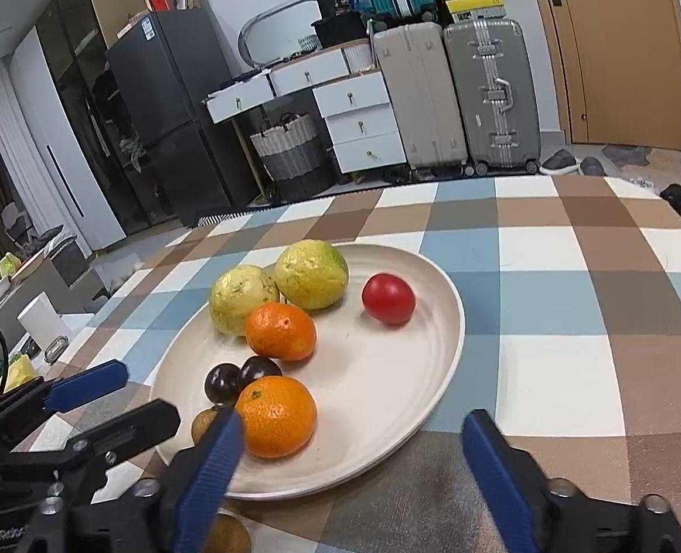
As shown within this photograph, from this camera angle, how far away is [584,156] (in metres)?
1.49

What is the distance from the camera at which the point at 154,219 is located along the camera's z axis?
254.5cm

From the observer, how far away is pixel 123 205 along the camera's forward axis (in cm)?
254.4

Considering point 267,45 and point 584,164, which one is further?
point 267,45

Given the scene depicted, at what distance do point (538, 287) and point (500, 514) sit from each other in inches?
6.81

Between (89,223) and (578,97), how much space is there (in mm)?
3896

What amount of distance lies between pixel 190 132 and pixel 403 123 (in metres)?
1.22

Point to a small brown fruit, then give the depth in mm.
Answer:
(228, 543), 111 mm

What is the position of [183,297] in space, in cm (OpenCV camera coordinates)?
(-16.8, 1.9, 35.9)

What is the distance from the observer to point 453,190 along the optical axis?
37.0cm

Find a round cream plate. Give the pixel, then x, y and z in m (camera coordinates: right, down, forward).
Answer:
[395, 388], at (0.028, 0.057, 0.175)

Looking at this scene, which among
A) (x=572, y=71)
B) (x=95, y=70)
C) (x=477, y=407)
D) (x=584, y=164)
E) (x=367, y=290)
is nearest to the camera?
(x=477, y=407)

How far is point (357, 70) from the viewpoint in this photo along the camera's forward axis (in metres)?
1.49

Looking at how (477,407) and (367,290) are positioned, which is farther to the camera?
(367,290)

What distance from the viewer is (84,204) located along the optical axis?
263.3cm

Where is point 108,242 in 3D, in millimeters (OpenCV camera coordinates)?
(-2160, -391, 2849)

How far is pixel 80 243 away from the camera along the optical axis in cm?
286.2

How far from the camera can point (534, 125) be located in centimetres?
131.5

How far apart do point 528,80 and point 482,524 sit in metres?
1.62
